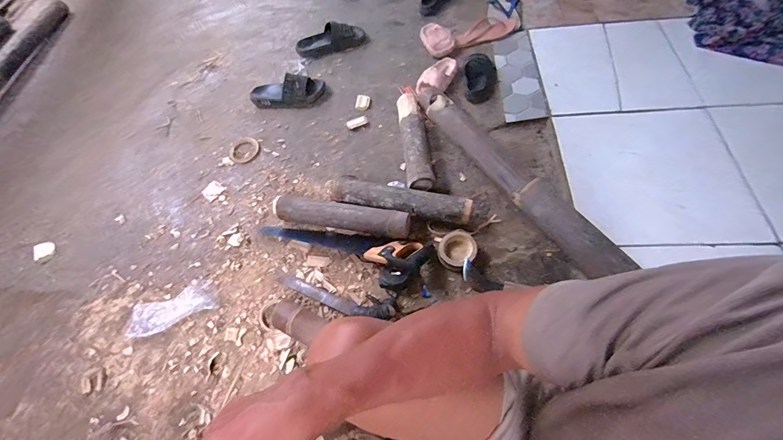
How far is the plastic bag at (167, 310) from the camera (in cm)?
86.8
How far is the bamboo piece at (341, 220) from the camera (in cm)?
90.6
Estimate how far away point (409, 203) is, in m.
0.865
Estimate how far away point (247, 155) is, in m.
1.090
